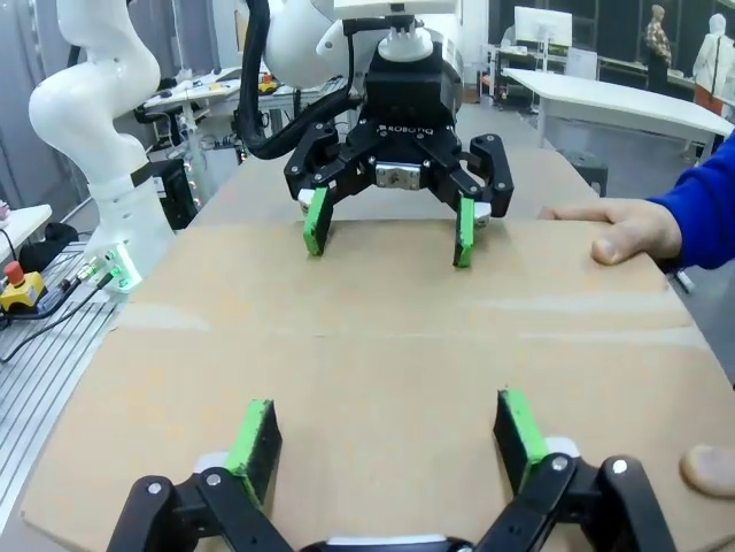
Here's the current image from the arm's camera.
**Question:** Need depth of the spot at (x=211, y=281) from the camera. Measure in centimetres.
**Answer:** It's 24.4 centimetres away.

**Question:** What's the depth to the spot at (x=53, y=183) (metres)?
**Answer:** It's about 2.801 metres away.

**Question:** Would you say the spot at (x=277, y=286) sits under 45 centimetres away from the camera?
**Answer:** yes

